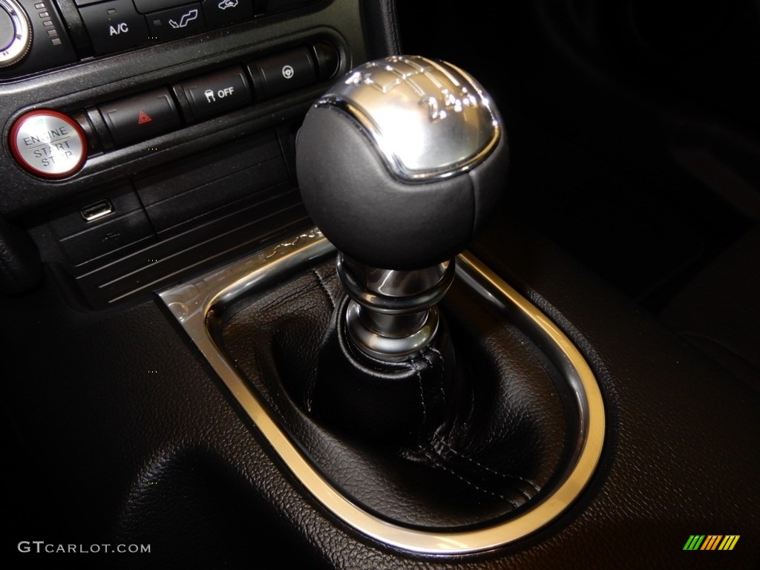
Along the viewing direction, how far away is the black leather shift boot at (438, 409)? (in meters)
Depth: 0.272 meters.
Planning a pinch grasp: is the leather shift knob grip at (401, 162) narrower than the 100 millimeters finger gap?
yes
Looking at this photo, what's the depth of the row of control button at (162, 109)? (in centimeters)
Estimated at 28.0 centimeters.
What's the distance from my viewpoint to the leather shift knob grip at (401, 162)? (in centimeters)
It's 19.1 centimeters away.
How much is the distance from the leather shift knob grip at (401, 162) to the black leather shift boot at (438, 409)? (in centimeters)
Best guess: 11.0 centimeters.
